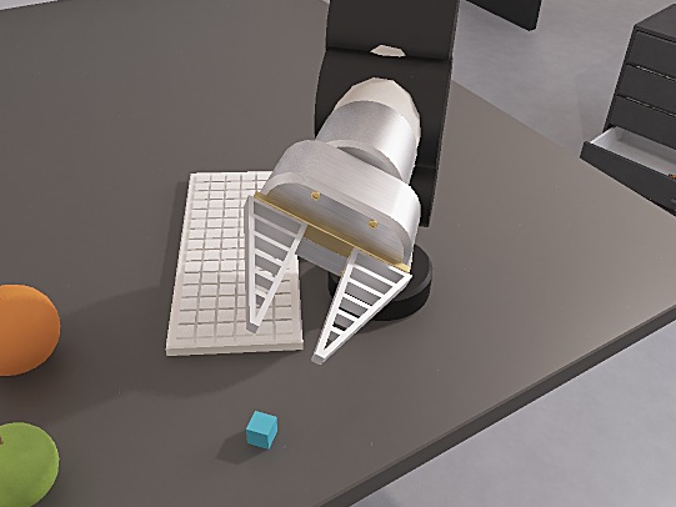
**Question:** Find the distance between the keyboard at (220,276) and the cube at (261,430).
**Answer:** around 20.3cm

**Question:** Where along the depth axis is the cube at (261,430), counting from the camera?
**Answer:** around 59.1cm

**Question:** Could you estimate how far point (639,351) is from the camera?
**Answer:** around 166.5cm

**Question:** Find which of the keyboard at (220,276) and point (249,397) lies farther from the camera.
**Answer:** the keyboard at (220,276)

**Question:** Next, the distance between point (249,397) and point (294,132).
**Answer:** around 47.7cm

